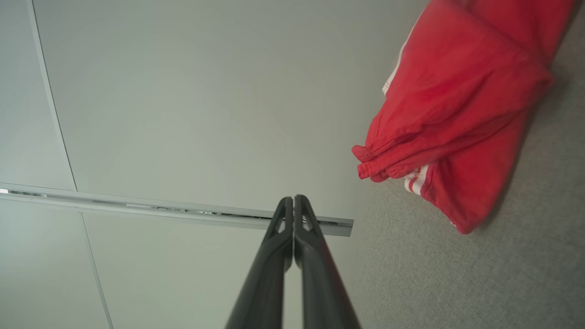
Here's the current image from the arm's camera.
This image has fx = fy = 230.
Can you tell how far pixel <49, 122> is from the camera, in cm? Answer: 63.4 cm
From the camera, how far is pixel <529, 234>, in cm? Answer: 13.7 cm
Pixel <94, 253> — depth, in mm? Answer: 774 mm
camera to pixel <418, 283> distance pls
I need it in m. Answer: 0.229 m
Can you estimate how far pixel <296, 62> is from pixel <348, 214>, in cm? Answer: 49.6 cm
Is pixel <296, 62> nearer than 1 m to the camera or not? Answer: Yes
